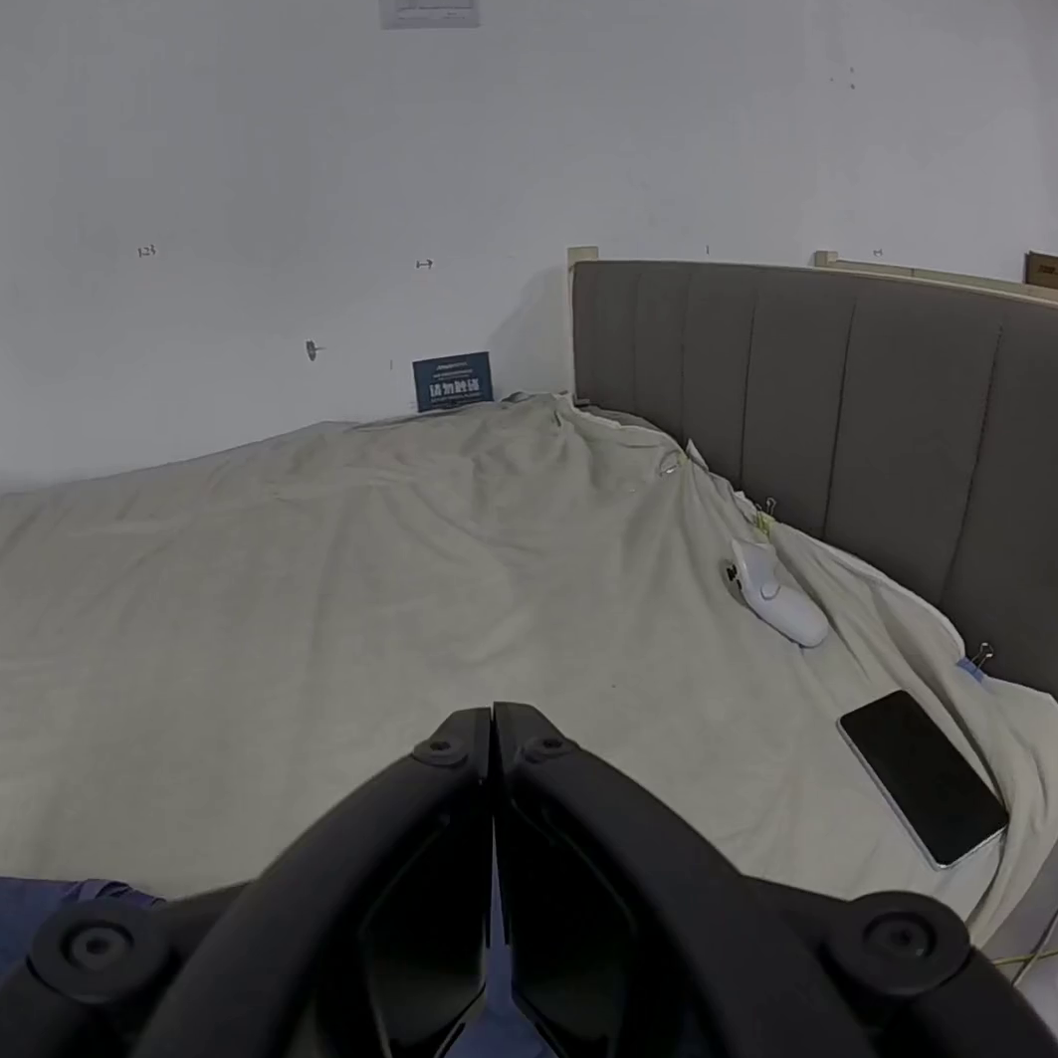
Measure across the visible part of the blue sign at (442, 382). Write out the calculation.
Actual span: about 17.4 cm
Edge pixels: (415, 387), (490, 376)
Span in the image = sqrt((490 - 415)^2 + (387 - 376)^2) = 76 px
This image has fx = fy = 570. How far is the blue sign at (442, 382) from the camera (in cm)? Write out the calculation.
Distance = focal length * actual span / span in the image = 570 * 17.4 / 76 = 130.5 cm
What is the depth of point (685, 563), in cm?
55.9
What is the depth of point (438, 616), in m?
0.534
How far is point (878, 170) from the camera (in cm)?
139.4
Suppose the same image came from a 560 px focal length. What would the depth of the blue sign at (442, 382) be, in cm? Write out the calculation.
Distance = focal length * actual span / span in the image = 560 * 17.4 / 76 = 128.2 cm
